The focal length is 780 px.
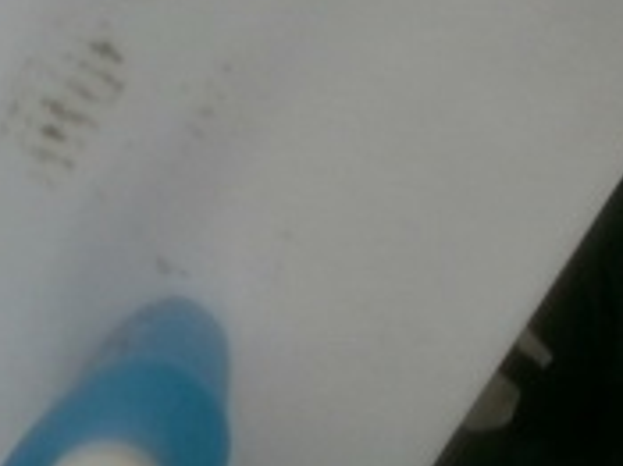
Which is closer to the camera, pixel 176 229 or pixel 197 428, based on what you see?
pixel 197 428

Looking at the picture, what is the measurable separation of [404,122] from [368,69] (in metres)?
0.030

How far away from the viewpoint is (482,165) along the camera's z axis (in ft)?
1.246

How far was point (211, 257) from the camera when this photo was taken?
363mm

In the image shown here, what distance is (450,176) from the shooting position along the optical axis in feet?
1.240

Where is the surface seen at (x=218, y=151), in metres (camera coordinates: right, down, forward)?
(-0.044, -0.038, 0.362)

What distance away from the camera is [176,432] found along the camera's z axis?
192 millimetres

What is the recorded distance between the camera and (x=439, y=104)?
0.376 metres

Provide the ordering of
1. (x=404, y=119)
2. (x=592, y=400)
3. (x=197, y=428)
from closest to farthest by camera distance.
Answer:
(x=197, y=428) → (x=404, y=119) → (x=592, y=400)

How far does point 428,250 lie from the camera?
378 millimetres

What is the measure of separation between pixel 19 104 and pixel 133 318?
0.369 ft

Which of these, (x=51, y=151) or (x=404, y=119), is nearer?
(x=51, y=151)

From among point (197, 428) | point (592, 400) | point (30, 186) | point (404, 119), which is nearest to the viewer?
point (197, 428)

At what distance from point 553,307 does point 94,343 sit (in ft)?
1.066

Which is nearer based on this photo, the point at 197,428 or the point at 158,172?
the point at 197,428

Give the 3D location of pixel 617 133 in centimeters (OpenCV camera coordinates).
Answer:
(14.5, -4.7, 38.9)

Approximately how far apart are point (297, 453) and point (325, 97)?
0.171 m

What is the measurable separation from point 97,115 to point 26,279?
0.274 feet

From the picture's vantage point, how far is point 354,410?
37.5cm

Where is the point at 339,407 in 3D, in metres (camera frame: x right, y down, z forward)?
(0.013, 0.085, 0.374)

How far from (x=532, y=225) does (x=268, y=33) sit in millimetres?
155

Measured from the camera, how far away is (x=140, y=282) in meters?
0.359

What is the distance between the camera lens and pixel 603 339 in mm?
526
